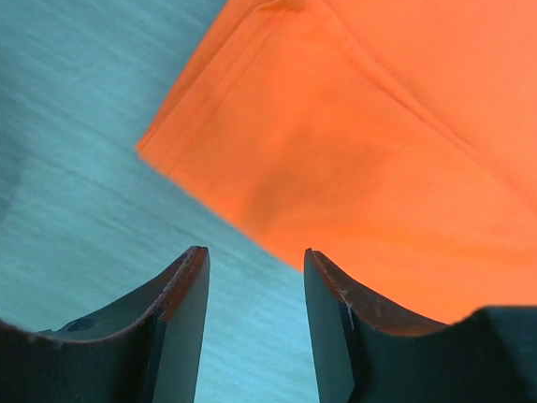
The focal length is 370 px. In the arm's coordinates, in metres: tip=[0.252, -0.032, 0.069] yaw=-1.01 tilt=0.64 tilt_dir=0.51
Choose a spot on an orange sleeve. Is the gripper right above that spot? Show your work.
Orange sleeve: at (376, 128)
Going straight down, the gripper lands at: (252, 222)
Offset right in the picture: about 0.067 m
Offset up in the picture: about 0.051 m
Picture right, in the arm's axes = (cos(yaw), sin(yaw)) = (cos(-1.01), sin(-1.01)) = (0.532, -0.847)
Picture up, in the arm's axes = (-sin(yaw), cos(yaw)) = (0.847, 0.532)
Move = offset right * picture right + offset up * picture up = 0.067 * (0.532, -0.847) + 0.051 * (0.847, 0.532) = (0.079, -0.030) m
New position = tip + move = (0.252, -0.032) + (0.079, -0.030) = (0.331, -0.062) m
Distance to move = sqrt(0.079^2 + (-0.030)^2) = 0.085 m
Lined up (within 0.02 m)? 0.085 >= 0.02, so no
